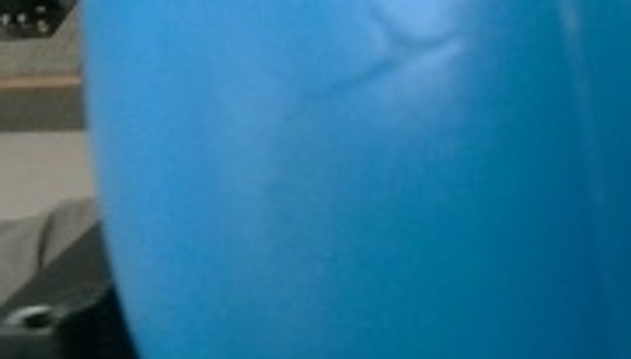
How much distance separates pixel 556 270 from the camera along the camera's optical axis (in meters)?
0.04

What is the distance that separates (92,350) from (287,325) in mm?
29

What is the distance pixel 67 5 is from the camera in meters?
1.65

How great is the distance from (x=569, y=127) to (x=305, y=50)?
0.66 inches

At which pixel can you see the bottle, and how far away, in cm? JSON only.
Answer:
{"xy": [566, 169], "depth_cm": 4.2}

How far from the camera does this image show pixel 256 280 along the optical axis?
5.3 centimetres

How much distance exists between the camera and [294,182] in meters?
0.05

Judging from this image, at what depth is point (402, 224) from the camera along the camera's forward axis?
4.6 centimetres

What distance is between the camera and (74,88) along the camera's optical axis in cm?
150.0

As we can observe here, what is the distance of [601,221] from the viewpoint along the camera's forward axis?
0.139 ft

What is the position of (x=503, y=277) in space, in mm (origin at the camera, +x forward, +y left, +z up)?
(45, -11, -6)

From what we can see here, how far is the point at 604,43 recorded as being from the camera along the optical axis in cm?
4.0

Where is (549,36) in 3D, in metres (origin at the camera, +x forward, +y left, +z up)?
(0.041, -0.013, 0.008)
